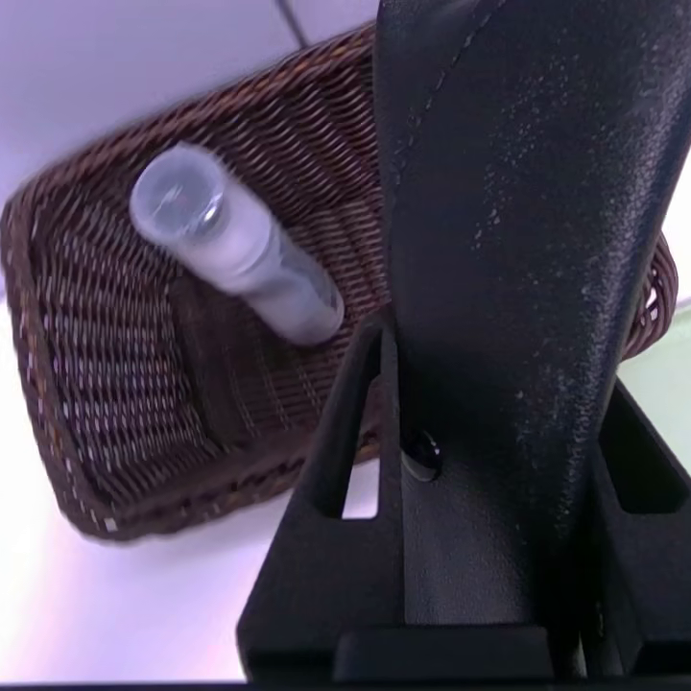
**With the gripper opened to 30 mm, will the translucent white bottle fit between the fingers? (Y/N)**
N.

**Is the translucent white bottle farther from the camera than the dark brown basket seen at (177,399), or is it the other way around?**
The dark brown basket.

